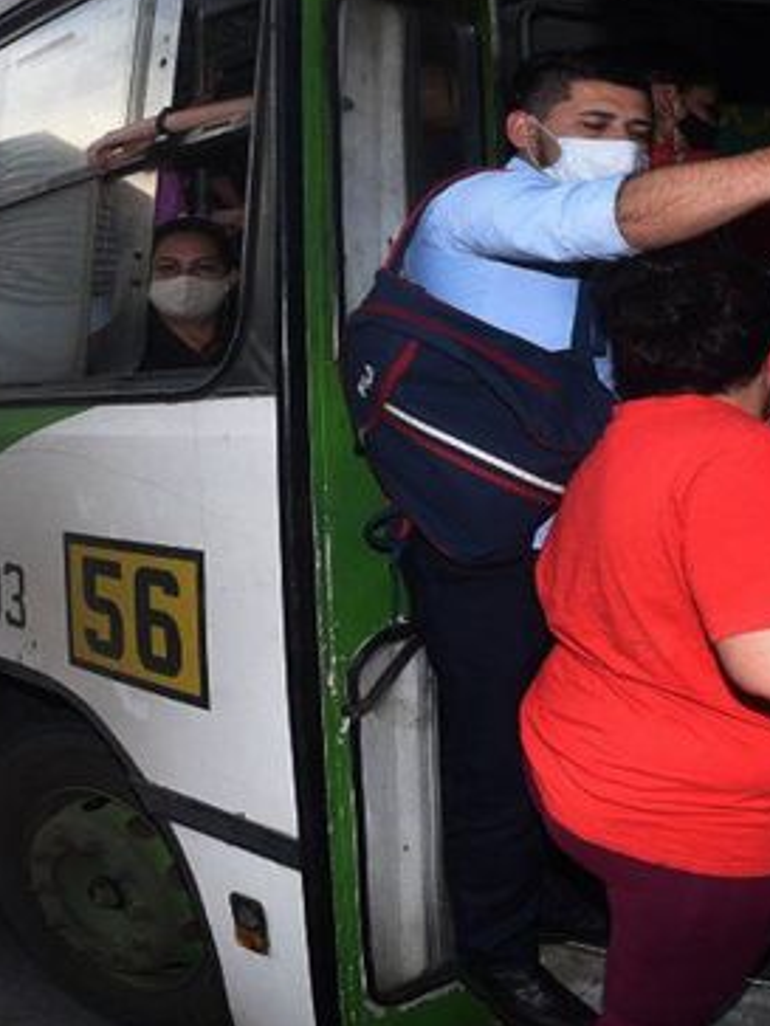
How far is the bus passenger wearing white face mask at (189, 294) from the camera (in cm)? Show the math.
Endpoints: (198, 216), (186, 370)
Physical size ~ 30.6 cm
Size in the image = sqrt((198 - 186)**2 + (370 - 216)**2) = 154 px
Focal length ~ 1270 px
Distance from the camera = focal length * physical size / size in the image = 1270 * 30.6 / 154 = 252.4 cm
